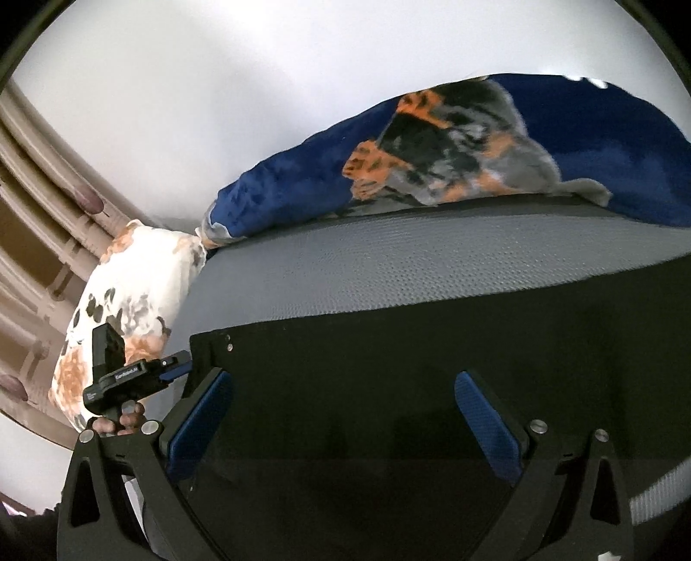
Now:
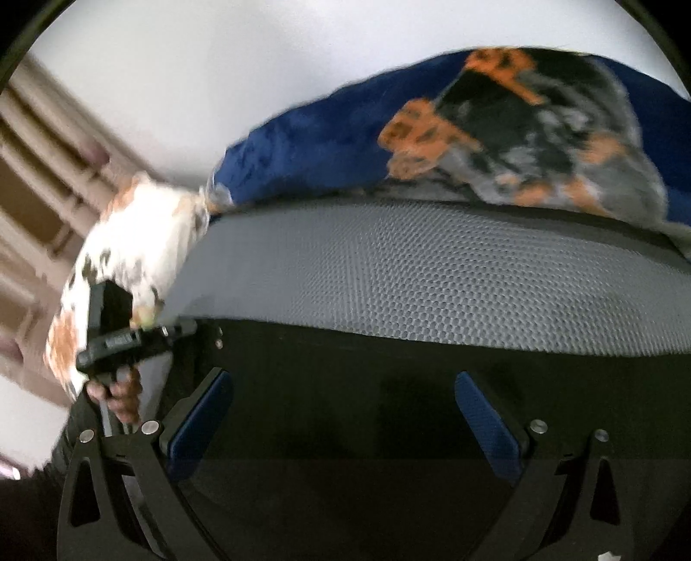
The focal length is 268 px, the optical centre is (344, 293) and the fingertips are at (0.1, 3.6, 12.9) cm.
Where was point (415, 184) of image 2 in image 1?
[372, 201]
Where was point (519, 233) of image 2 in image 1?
[455, 222]
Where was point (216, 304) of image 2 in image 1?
[221, 320]
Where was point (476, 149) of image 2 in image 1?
[410, 168]
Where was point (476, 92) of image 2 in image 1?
[403, 129]
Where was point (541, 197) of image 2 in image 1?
[461, 192]
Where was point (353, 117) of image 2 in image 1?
[323, 158]
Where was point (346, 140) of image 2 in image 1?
[319, 176]
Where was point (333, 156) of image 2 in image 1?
[311, 190]
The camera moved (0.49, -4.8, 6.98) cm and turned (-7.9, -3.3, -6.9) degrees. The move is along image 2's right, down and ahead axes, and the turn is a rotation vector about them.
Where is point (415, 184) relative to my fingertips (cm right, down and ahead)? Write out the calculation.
Same point in image 1: (372, 201)
Lens distortion: too large to triangulate
Depth ≈ 20.9 cm
Right of the camera ≈ 6.1 cm
Down from the camera ≈ -9.3 cm
Offset = (right, down, depth) − fingertips = (6.1, -9.3, 20.9) − (0.1, 3.6, 12.9) = (6.0, -12.9, 8.0) cm
Between the fingers? no
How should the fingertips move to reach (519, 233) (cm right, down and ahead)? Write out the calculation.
Same point in image 1: (455, 222)
Lens distortion: too large to triangulate
Depth ≈ 17.2 cm
Right of the camera ≈ 13.6 cm
Down from the camera ≈ -4.6 cm
Offset = (right, down, depth) − fingertips = (13.6, -4.6, 17.2) − (0.1, 3.6, 12.9) = (13.5, -8.2, 4.3) cm
Between the fingers? no
